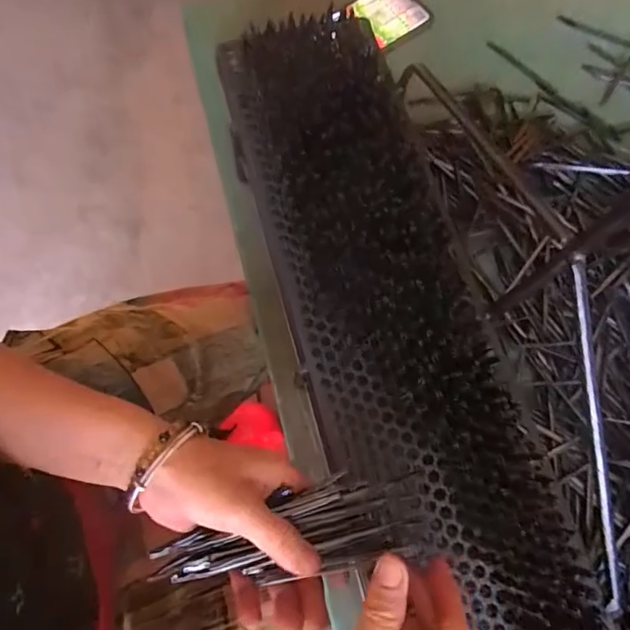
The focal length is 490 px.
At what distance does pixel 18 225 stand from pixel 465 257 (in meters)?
1.151

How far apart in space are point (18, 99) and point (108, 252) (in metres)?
0.546

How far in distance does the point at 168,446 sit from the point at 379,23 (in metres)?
0.498

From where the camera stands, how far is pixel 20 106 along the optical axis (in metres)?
1.296

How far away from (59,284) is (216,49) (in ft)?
2.974

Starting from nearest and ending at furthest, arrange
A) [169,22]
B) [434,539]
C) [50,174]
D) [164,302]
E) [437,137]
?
[434,539]
[437,137]
[164,302]
[50,174]
[169,22]

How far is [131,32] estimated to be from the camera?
1.359 m

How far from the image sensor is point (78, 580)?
1.223ft

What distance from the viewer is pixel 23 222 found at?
1.197 metres

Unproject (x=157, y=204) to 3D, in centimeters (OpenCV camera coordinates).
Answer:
(-36.4, -25.5, 112.9)

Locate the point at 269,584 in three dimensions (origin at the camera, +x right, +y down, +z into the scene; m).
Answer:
(-0.028, 0.162, 0.293)

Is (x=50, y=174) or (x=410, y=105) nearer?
(x=410, y=105)

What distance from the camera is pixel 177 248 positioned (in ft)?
3.707

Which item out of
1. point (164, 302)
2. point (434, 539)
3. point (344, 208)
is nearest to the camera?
point (434, 539)

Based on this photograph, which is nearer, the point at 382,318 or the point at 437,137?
the point at 382,318

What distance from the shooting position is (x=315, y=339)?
1.198 ft

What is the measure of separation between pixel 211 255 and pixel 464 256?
30.14 inches

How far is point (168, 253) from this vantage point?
1.132 metres

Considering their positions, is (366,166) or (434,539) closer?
(434,539)

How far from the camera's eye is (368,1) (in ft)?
1.786

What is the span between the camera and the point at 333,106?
0.383 m

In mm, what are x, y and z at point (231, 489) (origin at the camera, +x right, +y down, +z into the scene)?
(-49, 102, 284)

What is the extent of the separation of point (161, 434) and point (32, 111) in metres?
1.323
